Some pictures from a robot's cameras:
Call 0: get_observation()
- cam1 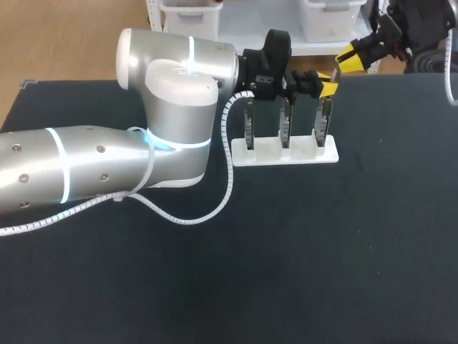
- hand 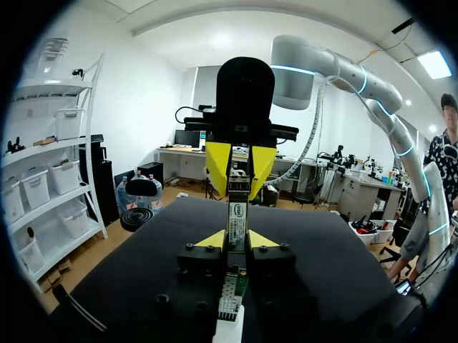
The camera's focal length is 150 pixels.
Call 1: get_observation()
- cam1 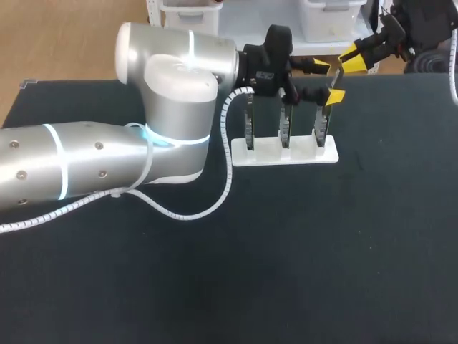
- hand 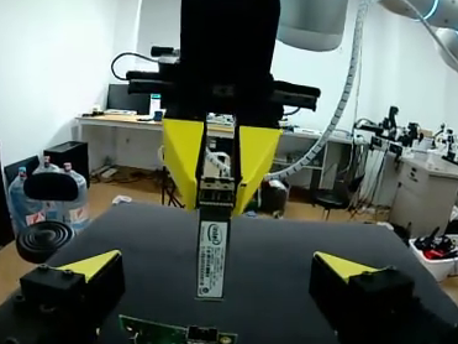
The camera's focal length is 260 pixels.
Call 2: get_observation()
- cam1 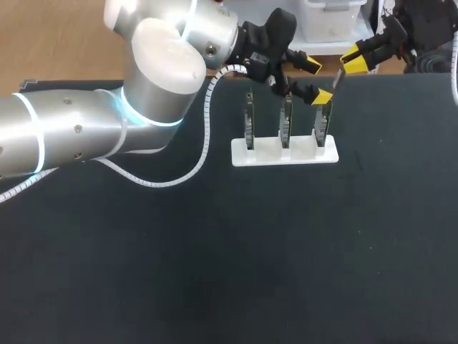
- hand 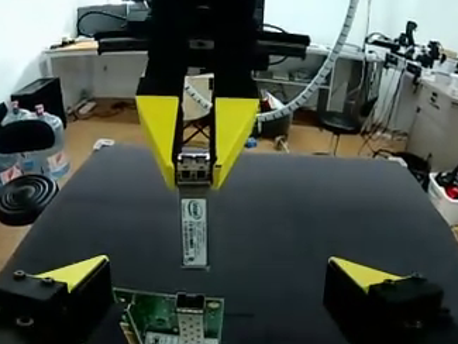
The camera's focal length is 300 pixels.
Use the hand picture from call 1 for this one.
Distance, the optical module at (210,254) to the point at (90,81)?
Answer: 3.10m.
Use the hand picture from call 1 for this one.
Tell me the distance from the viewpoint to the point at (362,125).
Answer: 2.20m.
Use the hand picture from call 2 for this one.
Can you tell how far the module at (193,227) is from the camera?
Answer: 0.13m.
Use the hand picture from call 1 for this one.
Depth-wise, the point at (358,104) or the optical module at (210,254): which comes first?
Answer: The optical module at (210,254).
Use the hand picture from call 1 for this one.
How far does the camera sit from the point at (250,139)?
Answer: 0.15m.
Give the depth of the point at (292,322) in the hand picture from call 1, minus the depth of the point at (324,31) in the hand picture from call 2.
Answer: -2.27m.
